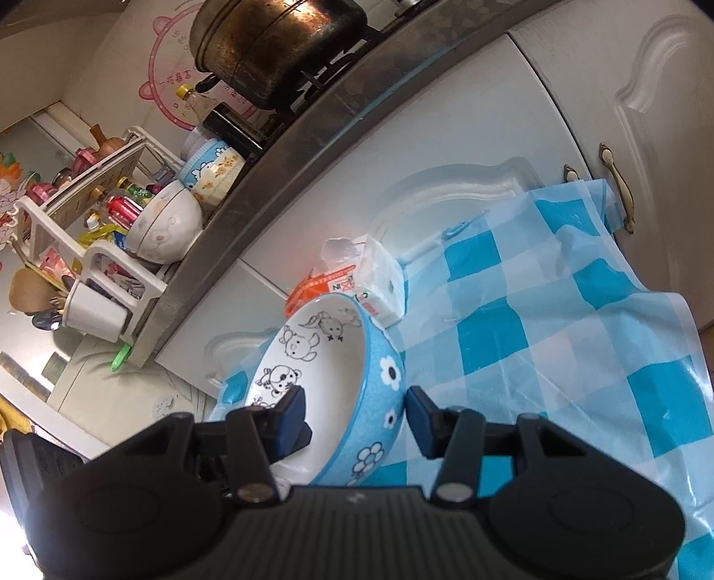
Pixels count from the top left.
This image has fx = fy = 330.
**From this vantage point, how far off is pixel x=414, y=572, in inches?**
1.4

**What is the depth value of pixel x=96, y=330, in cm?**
45.8

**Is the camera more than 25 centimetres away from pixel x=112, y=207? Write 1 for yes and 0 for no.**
1

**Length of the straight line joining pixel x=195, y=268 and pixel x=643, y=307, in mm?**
441

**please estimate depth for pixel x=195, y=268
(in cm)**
38.5

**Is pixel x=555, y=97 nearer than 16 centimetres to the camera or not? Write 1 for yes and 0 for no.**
0

